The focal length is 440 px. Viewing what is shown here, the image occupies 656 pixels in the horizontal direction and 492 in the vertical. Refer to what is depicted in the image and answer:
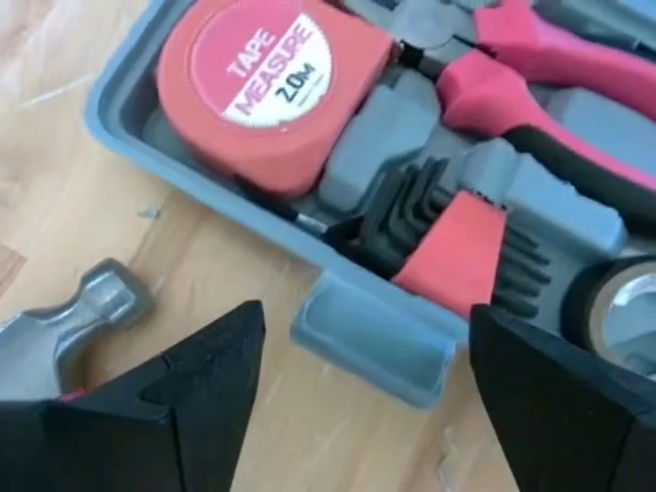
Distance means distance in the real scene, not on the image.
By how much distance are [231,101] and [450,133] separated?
0.07 metres

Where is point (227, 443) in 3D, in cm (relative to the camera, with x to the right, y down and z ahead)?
(-1.8, 3.6, 8.0)

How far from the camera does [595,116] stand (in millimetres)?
141

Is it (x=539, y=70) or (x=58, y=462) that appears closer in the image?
(x=58, y=462)

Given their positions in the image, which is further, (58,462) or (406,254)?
(406,254)

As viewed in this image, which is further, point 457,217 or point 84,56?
point 84,56

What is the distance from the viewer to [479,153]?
0.13m

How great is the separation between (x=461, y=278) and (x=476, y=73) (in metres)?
0.06

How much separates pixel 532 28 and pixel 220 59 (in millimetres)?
95

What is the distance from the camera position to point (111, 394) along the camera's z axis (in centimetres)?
6.0

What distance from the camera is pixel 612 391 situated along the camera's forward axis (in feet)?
0.21

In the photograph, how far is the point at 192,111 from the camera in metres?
0.12

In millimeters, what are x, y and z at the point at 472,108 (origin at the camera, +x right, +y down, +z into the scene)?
(44, -42, 135)

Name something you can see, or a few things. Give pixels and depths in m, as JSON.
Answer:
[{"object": "hammer", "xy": [53, 335], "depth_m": 0.118}]

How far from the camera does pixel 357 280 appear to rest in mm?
120

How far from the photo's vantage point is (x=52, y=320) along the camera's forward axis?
0.12 m

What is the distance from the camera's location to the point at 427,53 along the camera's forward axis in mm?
137

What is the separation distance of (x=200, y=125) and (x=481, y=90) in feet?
0.27
